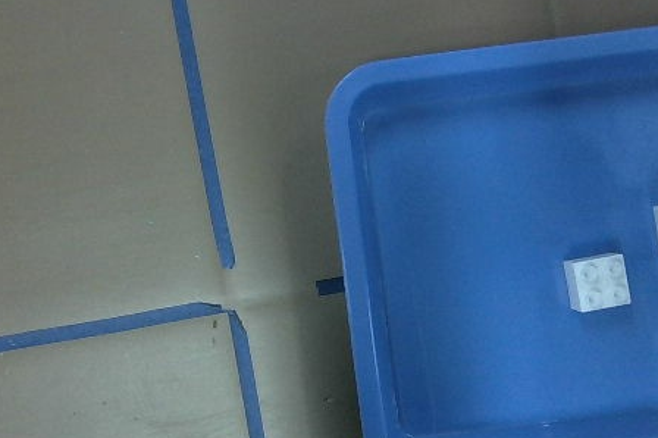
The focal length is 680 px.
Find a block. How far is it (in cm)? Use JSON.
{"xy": [595, 278], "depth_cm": 42.8}
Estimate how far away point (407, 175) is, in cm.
44.6
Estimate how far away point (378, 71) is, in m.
0.413
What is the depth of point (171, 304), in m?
0.451
